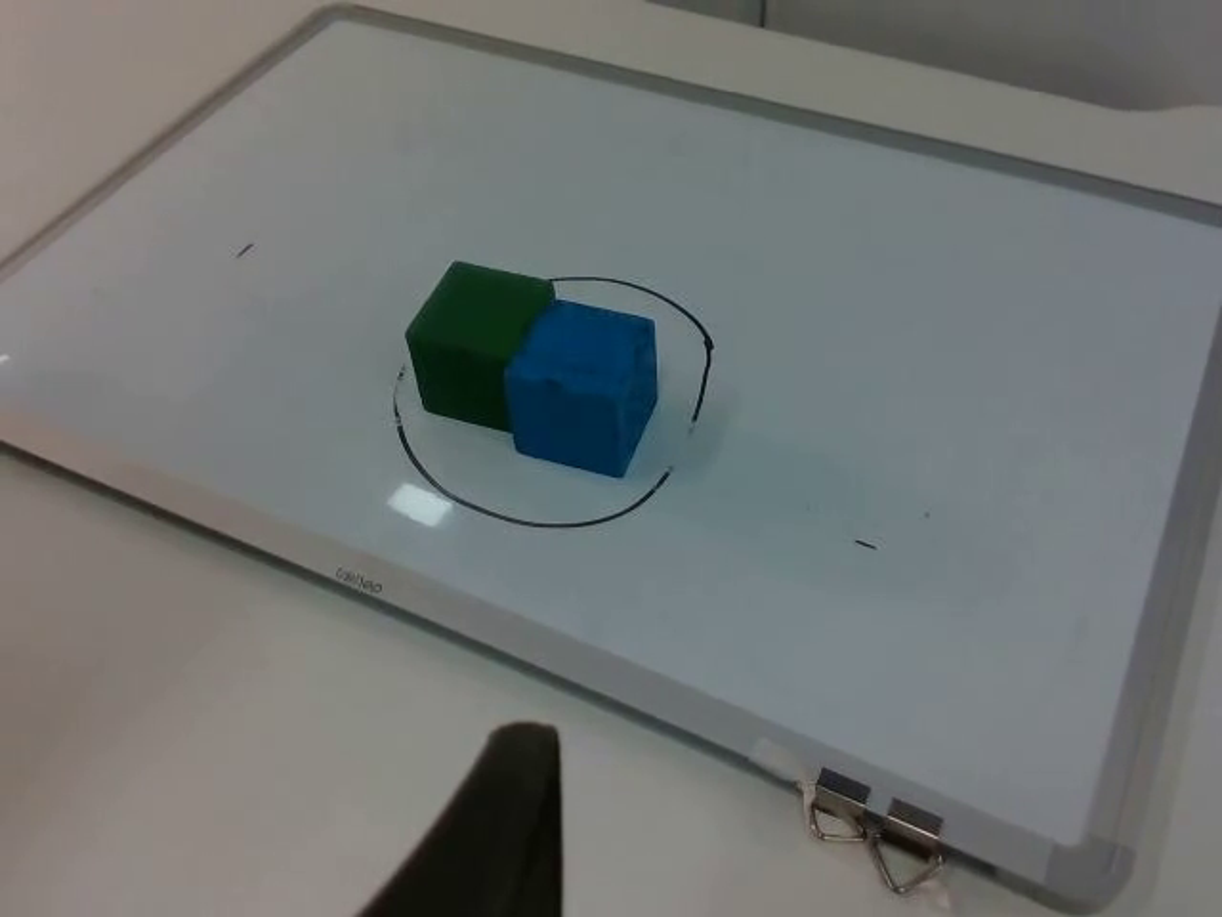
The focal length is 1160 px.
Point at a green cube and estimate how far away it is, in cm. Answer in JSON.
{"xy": [482, 310], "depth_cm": 49.6}
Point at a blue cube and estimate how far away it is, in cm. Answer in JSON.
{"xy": [583, 373], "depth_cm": 46.4}
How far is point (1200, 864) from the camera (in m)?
0.384
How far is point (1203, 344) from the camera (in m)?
0.535
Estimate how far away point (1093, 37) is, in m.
0.700
